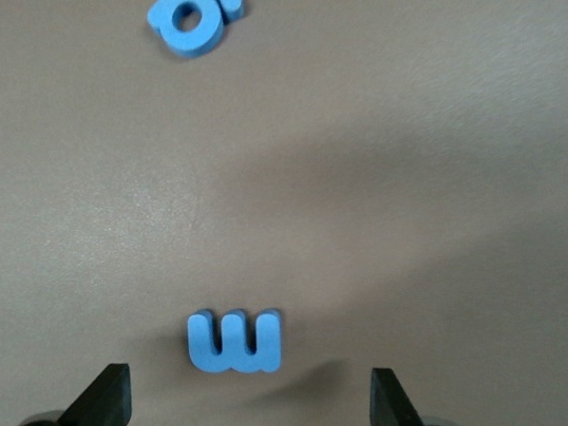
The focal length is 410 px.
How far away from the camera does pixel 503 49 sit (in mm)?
162

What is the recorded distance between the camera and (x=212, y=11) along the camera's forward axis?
15.4 centimetres

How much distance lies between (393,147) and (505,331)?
0.292 ft

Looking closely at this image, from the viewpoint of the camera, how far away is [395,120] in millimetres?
163

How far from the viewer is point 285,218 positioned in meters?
0.17

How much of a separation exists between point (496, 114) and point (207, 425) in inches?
6.86

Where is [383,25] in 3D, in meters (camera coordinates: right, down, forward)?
(0.038, -0.072, 0.161)

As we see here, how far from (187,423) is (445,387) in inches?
4.34

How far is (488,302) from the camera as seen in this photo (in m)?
0.17

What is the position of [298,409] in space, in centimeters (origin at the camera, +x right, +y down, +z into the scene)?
(0.6, 8.3, 16.9)

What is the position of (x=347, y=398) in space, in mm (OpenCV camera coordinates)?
(27, 78, 169)

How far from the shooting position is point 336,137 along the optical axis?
0.536ft

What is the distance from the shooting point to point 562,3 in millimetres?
161

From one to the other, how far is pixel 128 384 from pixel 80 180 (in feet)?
0.27

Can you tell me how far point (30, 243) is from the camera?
0.17 meters

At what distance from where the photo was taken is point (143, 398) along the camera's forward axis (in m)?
0.17

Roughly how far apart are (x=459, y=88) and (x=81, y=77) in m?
0.15

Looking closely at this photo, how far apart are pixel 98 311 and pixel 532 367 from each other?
182mm
